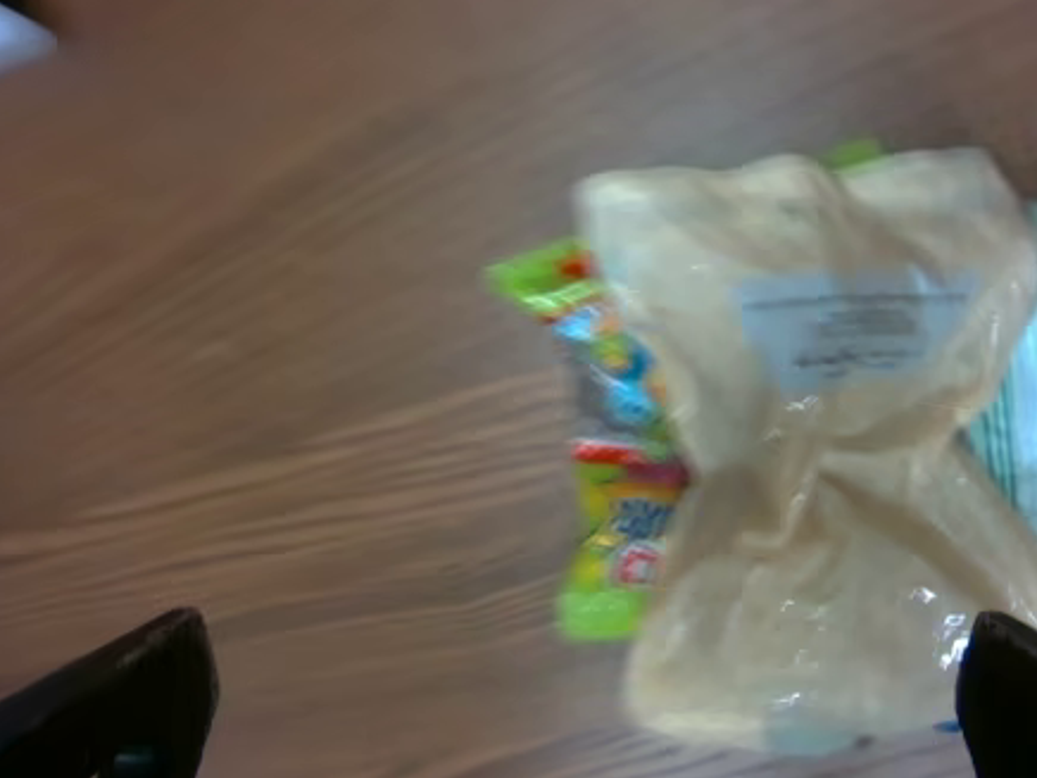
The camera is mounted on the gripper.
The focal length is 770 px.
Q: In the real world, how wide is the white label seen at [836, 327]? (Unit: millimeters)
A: 29
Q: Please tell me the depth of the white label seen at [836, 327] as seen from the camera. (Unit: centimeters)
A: 22.1
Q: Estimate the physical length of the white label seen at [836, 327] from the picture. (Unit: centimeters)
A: 6.4
